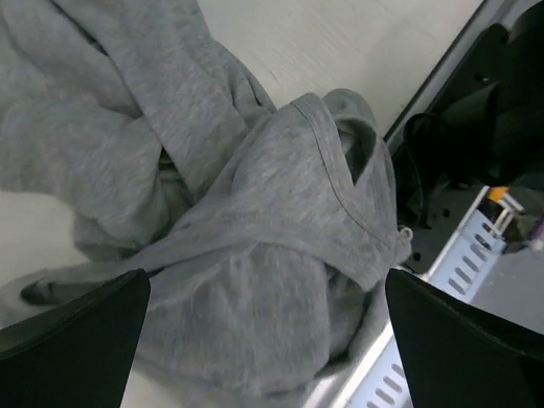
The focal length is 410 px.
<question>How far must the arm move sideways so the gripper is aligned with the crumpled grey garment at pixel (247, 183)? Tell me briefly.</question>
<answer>10 mm to the left, approximately.</answer>
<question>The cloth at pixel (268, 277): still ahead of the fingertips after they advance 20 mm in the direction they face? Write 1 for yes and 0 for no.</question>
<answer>1</answer>
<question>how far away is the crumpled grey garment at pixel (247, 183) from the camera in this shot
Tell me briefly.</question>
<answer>Approximately 214 mm.</answer>
